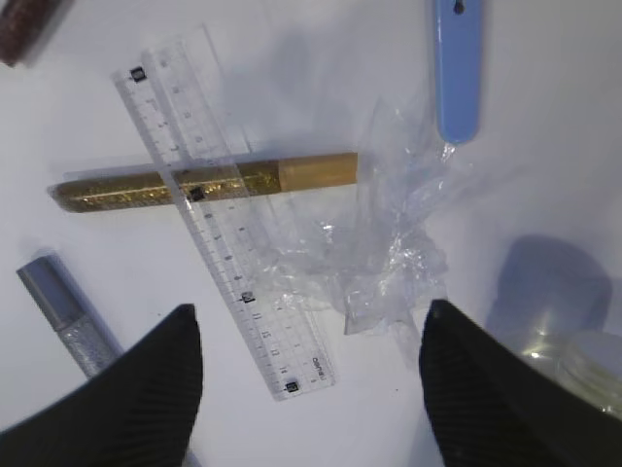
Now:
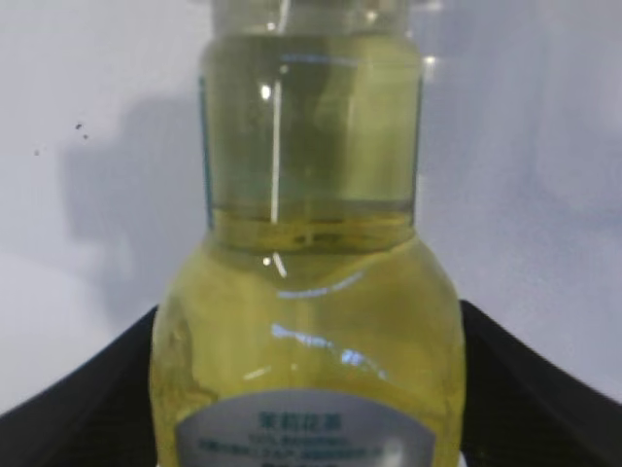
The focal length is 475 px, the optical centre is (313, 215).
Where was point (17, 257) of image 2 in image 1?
[365, 441]
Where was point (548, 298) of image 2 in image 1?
out of view
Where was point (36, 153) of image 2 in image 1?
[401, 391]
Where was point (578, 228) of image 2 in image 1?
out of view
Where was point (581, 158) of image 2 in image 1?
out of view
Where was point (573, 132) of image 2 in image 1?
out of view
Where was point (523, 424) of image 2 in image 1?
on the gripper
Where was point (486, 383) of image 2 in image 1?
on the gripper
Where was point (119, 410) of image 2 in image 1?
on the gripper
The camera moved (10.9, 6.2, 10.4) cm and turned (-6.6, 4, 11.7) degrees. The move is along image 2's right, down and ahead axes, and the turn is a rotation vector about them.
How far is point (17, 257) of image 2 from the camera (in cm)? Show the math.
In image 1: (365, 441)
Lens distortion: small
Without the rotation = (365, 441) rotated by (6.6, -4, -11.7) degrees = (367, 365)
Disparity in x = 367 - 17 = 350 px
Pixels from centre = 367 - 313 = 54 px
Depth = (focal length * move right - pixels from centre * move ahead) / disparity = (475 * 10.9 - 54 * 10.4) / 350 = (5177.5 - 561.6) / 350 = 4615.9 / 350 = 13.2 cm
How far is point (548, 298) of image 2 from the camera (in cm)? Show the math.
In image 1: out of view, so can't triangulate
Estimated depth ≈ 14.1 cm
